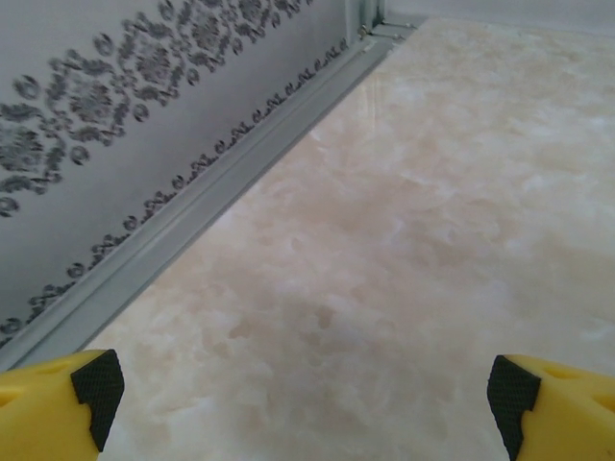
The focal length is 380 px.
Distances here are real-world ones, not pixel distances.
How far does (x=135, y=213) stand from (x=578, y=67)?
1.350 ft

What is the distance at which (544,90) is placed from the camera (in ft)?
1.027

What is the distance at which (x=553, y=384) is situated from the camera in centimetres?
7.2

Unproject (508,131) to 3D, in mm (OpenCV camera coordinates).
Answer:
(160, -79, 289)

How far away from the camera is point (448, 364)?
0.615ft

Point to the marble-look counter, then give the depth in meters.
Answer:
(404, 222), 0.250 meters

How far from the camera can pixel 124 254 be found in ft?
0.963

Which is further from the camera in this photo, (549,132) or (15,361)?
(549,132)

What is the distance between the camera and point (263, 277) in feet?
0.784

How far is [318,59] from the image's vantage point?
1.541 feet

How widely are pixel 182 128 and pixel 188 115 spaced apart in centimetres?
1.3

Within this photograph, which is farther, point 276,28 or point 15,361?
point 276,28

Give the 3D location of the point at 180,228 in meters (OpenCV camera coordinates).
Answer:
(-0.095, -0.004, 0.298)

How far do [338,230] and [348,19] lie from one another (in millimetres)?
359

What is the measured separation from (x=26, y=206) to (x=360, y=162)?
24.6cm

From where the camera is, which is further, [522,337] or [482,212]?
[482,212]

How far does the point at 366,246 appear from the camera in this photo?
24.1cm

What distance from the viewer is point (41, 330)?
260 millimetres
